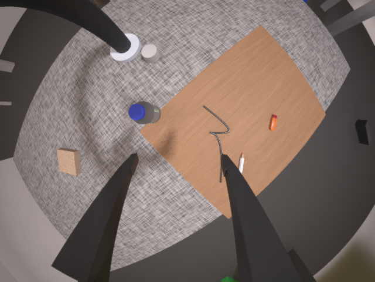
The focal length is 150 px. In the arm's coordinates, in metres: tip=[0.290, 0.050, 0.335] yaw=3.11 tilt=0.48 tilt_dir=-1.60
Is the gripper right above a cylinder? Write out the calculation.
Cylinder: pixel (150, 53)
Going straight down, the gripper lands at: (185, 134)
Gap right in the image: about -0.086 m
Gap up in the image: about 0.202 m
Image right, in the arm's axes = (cos(yaw), sin(yaw)) = (cos(3.11), sin(3.11)) = (-1.000, 0.032)
Image up, in the arm's axes = (-sin(yaw), cos(yaw)) = (-0.032, -1.000)
Move = gap right * image right + gap up * image up = -0.086 * (-1.000, 0.032) + 0.202 * (-0.032, -1.000) = (0.080, -0.205) m
New position = tip + move = (0.290, 0.050) + (0.080, -0.205) = (0.370, -0.155) m
Length of the move = sqrt(0.080^2 + (-0.205)^2) = 0.220 m
Lined up (within 0.02 m)? 0.220 >= 0.02, so no
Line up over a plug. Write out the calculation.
Plug: pixel (273, 123)
Going straight down, the gripper lands at: (185, 134)
Gap right in the image: about 0.238 m
Gap up in the image: about 0.036 m
Image right, in the arm's axes = (cos(yaw), sin(yaw)) = (cos(3.11), sin(3.11)) = (-1.000, 0.032)
Image up, in the arm's axes = (-sin(yaw), cos(yaw)) = (-0.032, -1.000)
Move = gap right * image right + gap up * image up = 0.238 * (-1.000, 0.032) + 0.036 * (-0.032, -1.000) = (-0.239, -0.028) m
New position = tip + move = (0.290, 0.050) + (-0.239, -0.028) = (0.051, 0.022) m
Length of the move = sqrt((-0.239)^2 + (-0.028)^2) = 0.241 m
Lined up before the move (within 0.02 m)? 0.241 >= 0.02, so no
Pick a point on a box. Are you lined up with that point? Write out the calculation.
Box: pixel (69, 161)
Going straight down, the gripper lands at: (185, 134)
Gap right in the image: about -0.368 m
Gap up in the image: about -0.079 m
Image right, in the arm's axes = (cos(yaw), sin(yaw)) = (cos(3.11), sin(3.11)) = (-1.000, 0.032)
Image up, in the arm's axes = (-sin(yaw), cos(yaw)) = (-0.032, -1.000)
Move = gap right * image right + gap up * image up = -0.368 * (-1.000, 0.032) + (-0.079) * (-0.032, -1.000) = (0.371, 0.067) m
New position = tip + move = (0.290, 0.050) + (0.371, 0.067) = (0.661, 0.117) m
Length of the move = sqrt(0.371^2 + 0.067^2) = 0.377 m
Lined up (within 0.02 m)? 0.377 >= 0.02, so no
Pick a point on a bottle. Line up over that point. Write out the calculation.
Bottle: pixel (144, 113)
Going straight down, the gripper lands at: (185, 134)
Gap right in the image: about -0.074 m
Gap up in the image: about 0.051 m
Image right, in the arm's axes = (cos(yaw), sin(yaw)) = (cos(3.11), sin(3.11)) = (-1.000, 0.032)
Image up, in the arm's axes = (-sin(yaw), cos(yaw)) = (-0.032, -1.000)
Move = gap right * image right + gap up * image up = -0.074 * (-1.000, 0.032) + 0.051 * (-0.032, -1.000) = (0.072, -0.053) m
New position = tip + move = (0.290, 0.050) + (0.072, -0.053) = (0.362, -0.003) m
Length of the move = sqrt(0.072^2 + (-0.053)^2) = 0.089 m
Lined up before the move (within 0.02 m)? 0.089 >= 0.02, so no
